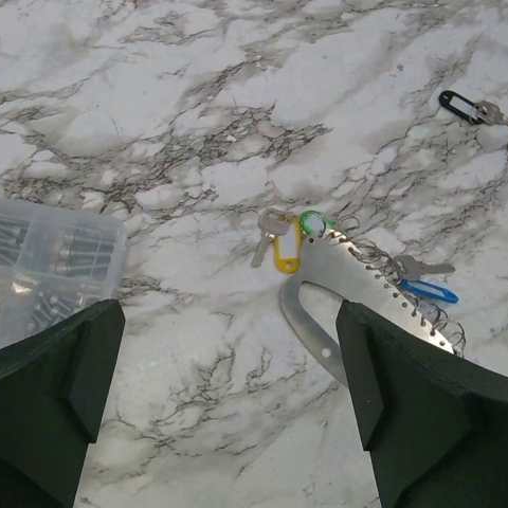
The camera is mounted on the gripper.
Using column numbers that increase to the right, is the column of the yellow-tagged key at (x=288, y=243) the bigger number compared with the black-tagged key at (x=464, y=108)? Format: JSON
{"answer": "no"}
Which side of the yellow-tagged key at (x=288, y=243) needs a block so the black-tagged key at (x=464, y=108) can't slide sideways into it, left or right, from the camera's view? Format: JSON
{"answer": "right"}
